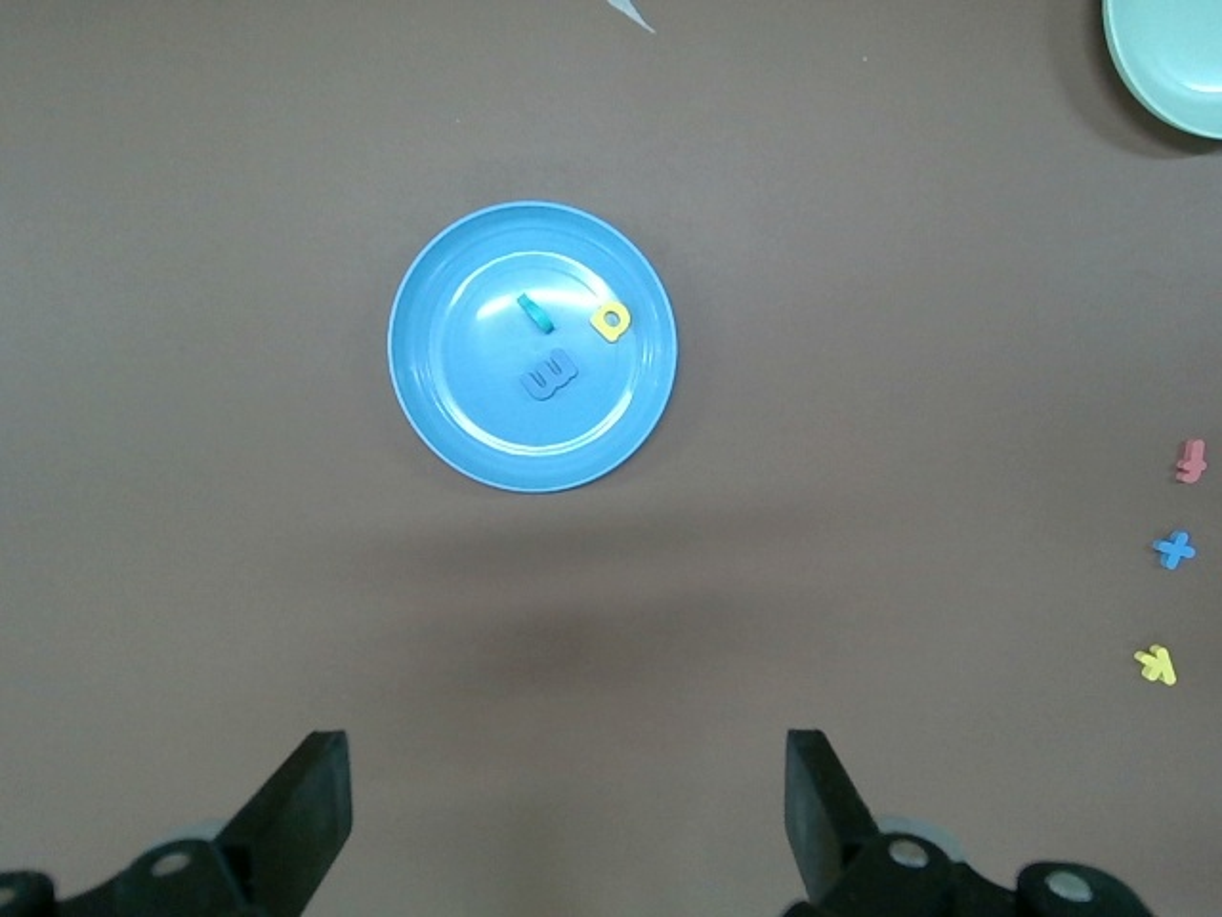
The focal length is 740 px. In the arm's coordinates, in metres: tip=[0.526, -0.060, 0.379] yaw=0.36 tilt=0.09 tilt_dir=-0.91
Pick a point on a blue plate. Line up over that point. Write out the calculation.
Blue plate: at (531, 342)
Where the gripper would land: (588, 466)
Offset right in the image ~ -0.038 m
Offset up in the image ~ 0.087 m
Image right, in the arm's axes = (cos(yaw), sin(yaw)) = (cos(0.36), sin(0.36)) = (0.936, 0.352)
Image up, in the arm's axes = (-sin(yaw), cos(yaw)) = (-0.352, 0.936)
Move = offset right * image right + offset up * image up = -0.038 * (0.936, 0.352) + 0.087 * (-0.352, 0.936) = (-0.066, 0.068) m
Goal = tip + move = (0.526, -0.060) + (-0.066, 0.068) = (0.460, 0.008) m
Distance to move = sqrt((-0.066)**2 + 0.068**2) = 0.095 m
Lined up to begin with (within 0.02 m)? 0.095 >= 0.02, so no
